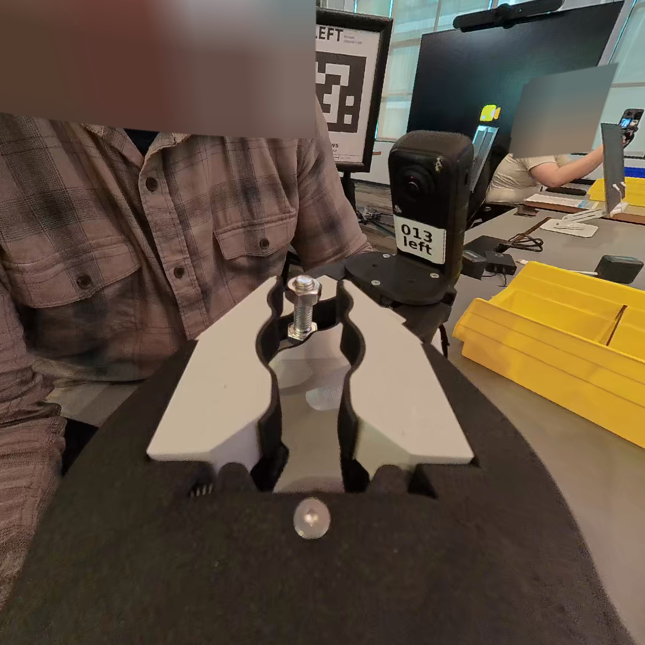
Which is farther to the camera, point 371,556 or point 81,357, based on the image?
point 81,357

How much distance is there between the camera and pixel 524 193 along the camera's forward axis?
1980 millimetres

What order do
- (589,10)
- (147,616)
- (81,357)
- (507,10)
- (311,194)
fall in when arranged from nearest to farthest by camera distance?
1. (147,616)
2. (81,357)
3. (311,194)
4. (589,10)
5. (507,10)

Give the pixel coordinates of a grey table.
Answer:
(573,503)

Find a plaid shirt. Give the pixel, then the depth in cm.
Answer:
(153, 247), 31.3 cm

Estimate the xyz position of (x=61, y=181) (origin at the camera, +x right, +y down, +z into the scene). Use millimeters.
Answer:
(-223, -121, 243)

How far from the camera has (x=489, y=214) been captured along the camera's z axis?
6.915 feet

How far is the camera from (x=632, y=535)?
0.273 meters

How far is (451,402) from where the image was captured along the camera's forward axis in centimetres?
7.7

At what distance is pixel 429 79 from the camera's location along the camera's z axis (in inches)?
129.73

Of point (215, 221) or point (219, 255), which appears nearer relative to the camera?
point (215, 221)

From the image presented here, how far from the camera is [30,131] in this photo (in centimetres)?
22.3

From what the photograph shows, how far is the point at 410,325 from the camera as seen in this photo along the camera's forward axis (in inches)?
6.64

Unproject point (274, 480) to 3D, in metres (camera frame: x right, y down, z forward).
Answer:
(-0.046, 0.148, 0.288)

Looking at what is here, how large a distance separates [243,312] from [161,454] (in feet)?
0.174

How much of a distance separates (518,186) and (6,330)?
245.0 cm

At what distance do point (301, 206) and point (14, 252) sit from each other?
0.339 meters

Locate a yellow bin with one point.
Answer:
(557, 344)

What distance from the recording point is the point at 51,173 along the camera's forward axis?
237mm

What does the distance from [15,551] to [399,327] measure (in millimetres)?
259
